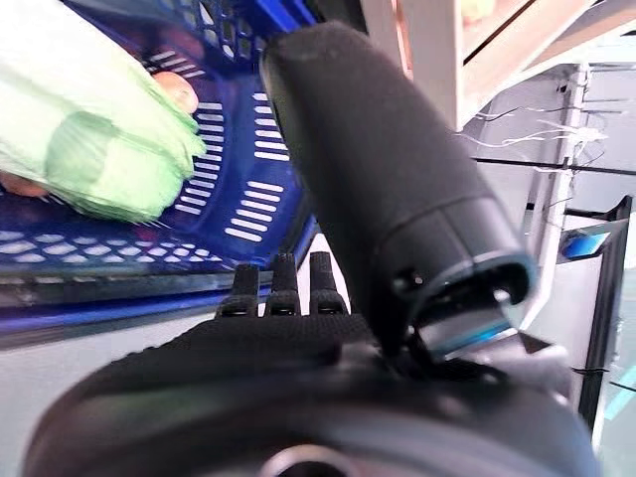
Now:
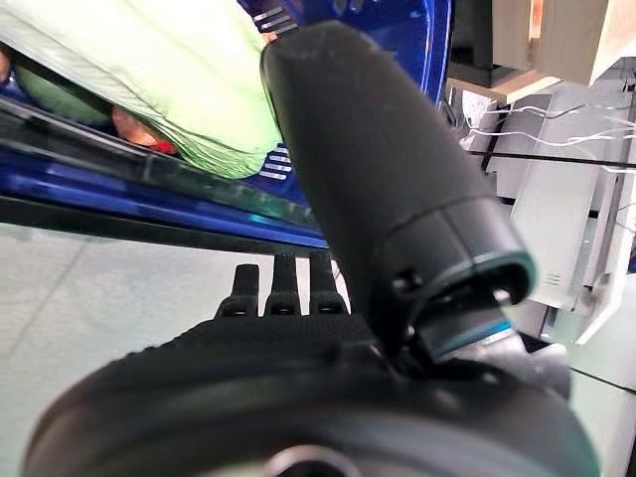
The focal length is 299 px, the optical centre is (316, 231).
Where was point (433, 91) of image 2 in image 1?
hidden
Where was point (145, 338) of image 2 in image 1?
[70, 376]
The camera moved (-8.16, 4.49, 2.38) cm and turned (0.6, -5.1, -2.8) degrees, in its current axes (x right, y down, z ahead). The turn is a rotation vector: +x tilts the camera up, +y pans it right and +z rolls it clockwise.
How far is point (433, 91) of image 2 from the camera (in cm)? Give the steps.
In image 1: hidden, so can't triangulate
Estimated depth ≈ 34.9 cm
